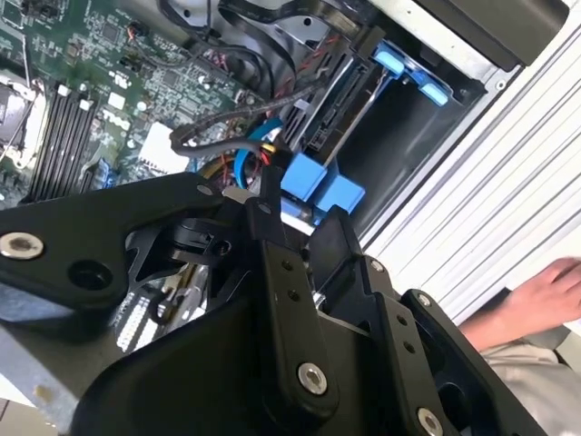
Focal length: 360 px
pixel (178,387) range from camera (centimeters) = 6
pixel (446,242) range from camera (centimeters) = 43
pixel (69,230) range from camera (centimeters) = 7
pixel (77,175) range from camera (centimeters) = 38
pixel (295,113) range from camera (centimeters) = 26
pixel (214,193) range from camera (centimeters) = 11
